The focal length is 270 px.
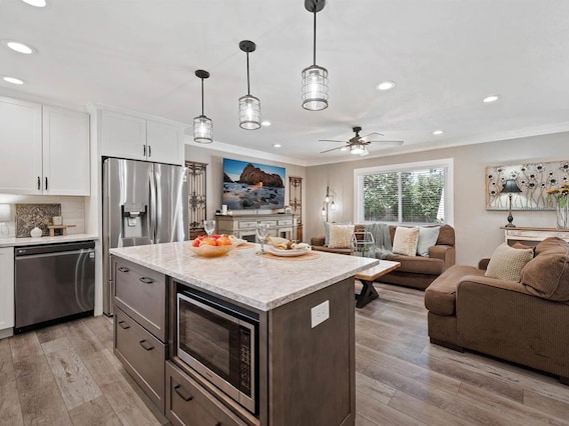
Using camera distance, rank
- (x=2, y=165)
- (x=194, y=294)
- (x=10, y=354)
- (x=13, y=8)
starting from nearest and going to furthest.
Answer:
(x=194, y=294) → (x=13, y=8) → (x=10, y=354) → (x=2, y=165)

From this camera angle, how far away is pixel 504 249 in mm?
2502

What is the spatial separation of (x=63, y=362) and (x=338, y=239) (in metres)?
4.15

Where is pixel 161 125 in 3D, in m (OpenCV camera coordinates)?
(-1.68, -1.21, 3.81)

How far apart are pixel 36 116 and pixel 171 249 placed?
8.08 feet

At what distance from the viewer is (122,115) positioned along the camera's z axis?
3452 mm

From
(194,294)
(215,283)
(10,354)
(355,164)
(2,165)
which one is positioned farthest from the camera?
(355,164)

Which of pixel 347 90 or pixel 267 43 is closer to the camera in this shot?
pixel 267 43

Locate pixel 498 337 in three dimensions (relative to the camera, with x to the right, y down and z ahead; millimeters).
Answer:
(1717, 1000, 2097)

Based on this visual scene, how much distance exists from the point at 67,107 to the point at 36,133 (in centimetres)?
45

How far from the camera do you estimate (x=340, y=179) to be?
6.60 metres

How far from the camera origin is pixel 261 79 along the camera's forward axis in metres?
2.64

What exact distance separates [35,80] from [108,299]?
2410 mm

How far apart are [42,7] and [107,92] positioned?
4.21ft

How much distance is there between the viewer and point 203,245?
70.9 inches

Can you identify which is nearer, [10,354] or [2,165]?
[10,354]

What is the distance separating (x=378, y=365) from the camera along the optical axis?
2.17 metres

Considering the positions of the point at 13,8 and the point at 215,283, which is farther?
the point at 13,8

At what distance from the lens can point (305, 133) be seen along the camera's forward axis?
451cm

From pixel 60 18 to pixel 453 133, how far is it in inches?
197

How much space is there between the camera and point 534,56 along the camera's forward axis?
2.14 meters

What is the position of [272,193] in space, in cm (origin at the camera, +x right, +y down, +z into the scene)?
(-25, -44, 613)

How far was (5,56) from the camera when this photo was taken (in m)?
2.30
